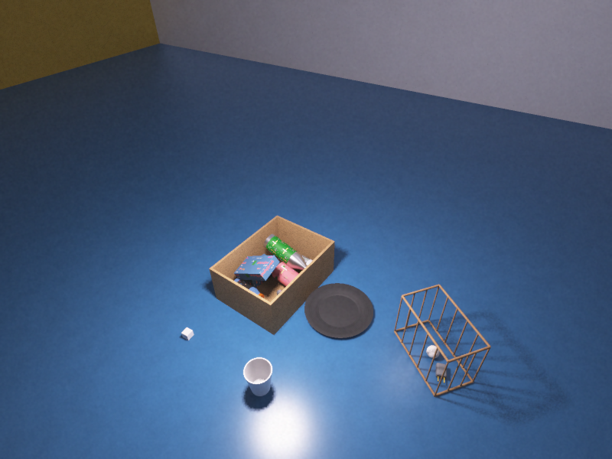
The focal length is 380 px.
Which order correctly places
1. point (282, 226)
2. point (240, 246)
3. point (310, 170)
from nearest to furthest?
1. point (240, 246)
2. point (282, 226)
3. point (310, 170)

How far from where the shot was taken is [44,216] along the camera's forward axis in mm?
1987

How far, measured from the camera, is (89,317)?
1.482 meters

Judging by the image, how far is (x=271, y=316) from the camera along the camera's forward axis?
1.338 m

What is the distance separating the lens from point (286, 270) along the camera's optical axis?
1.541 metres

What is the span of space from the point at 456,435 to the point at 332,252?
752mm

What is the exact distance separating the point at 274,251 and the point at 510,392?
0.955m

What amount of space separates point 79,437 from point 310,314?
0.817m

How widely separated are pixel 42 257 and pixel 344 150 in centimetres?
174.9

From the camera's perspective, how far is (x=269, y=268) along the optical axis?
1.414 meters

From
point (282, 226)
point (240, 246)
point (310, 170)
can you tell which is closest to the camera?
point (240, 246)

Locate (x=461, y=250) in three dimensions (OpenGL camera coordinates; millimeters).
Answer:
(705, -95, -1743)

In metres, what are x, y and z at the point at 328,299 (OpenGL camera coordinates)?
(0.090, -0.278, -1.529)

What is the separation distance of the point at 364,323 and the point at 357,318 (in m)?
0.038

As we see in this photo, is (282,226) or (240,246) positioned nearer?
(240,246)

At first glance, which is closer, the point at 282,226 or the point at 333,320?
the point at 333,320

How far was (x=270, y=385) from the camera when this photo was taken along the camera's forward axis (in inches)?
49.11

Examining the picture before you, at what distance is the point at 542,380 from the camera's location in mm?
1258

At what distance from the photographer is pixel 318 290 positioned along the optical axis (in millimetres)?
1554

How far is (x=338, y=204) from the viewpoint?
203.1 centimetres

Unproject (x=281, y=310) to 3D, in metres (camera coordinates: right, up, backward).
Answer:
(-0.087, -0.294, -1.387)

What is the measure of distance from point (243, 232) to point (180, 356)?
683 millimetres
